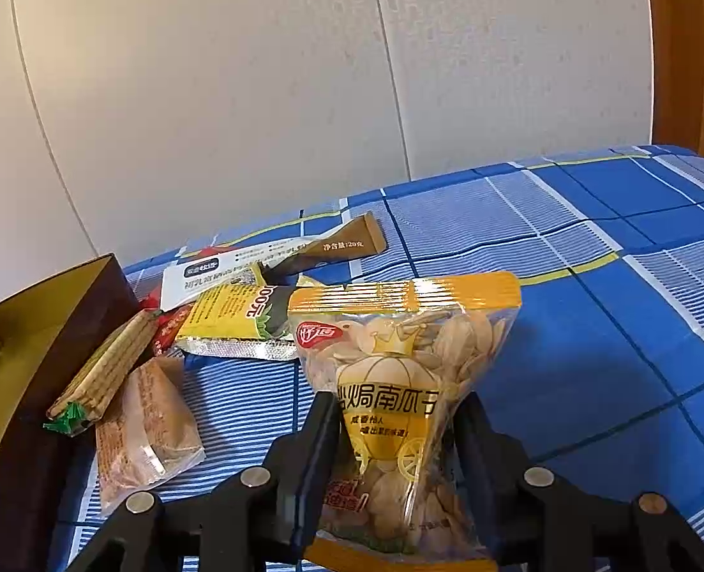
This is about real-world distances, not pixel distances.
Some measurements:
The direct distance between the spot at pixel 661,320 and the spot at pixel 286,458 works out to 196 mm.
The spot at pixel 427,165 is at a depth of 410 mm.
The spot at pixel 575,350 has a depth from the camera of 167 mm.
The estimated depth of the spot at pixel 463,559 from the camera is 84 mm.
The estimated depth of the spot at pixel 622,19 from the camera is 310 mm.
The straight-line distance between the spot at pixel 622,19 and the spot at pixel 427,165 is 325 mm.
